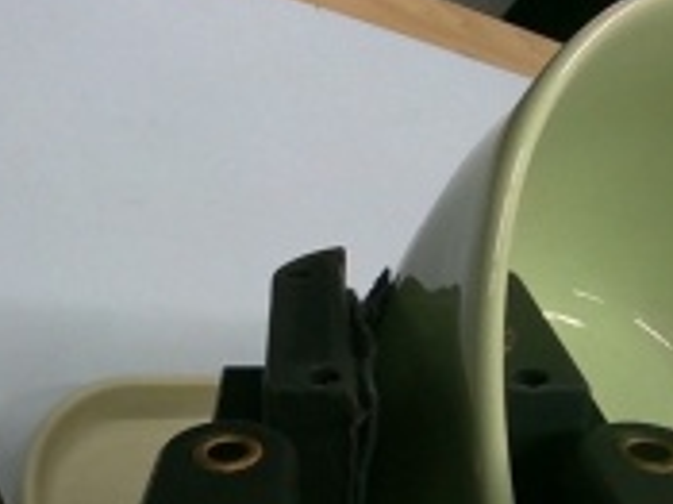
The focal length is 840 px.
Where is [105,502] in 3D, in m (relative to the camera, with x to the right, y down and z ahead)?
(-0.058, 0.063, 0.204)

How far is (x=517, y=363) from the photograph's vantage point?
8.5cm

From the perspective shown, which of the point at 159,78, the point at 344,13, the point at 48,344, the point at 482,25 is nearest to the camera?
the point at 48,344

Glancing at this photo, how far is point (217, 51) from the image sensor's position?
363 mm

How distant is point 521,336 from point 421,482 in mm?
20

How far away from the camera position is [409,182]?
15.17 inches

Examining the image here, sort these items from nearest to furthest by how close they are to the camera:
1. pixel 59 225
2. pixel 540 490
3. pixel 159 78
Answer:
1. pixel 540 490
2. pixel 59 225
3. pixel 159 78

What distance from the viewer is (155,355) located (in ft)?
0.81

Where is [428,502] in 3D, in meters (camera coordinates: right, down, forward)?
(0.009, 0.024, 0.079)

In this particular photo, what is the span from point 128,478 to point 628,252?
0.438 ft

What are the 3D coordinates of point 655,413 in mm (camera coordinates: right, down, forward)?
(69, 35, 181)

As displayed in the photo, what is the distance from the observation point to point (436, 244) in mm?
96

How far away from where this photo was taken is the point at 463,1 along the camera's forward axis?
7.565 feet

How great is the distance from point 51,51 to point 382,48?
0.20 meters

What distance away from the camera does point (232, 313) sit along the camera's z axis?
0.27 metres

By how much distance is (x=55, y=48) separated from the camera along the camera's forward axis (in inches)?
12.08

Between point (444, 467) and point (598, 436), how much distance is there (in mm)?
14

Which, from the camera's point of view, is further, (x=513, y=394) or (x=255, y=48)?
(x=255, y=48)

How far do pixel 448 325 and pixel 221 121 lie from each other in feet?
0.87

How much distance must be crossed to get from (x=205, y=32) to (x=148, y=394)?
0.648 feet

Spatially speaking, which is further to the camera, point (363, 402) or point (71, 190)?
point (71, 190)

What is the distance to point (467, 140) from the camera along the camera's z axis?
1.443 feet

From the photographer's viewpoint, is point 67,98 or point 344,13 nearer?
point 67,98
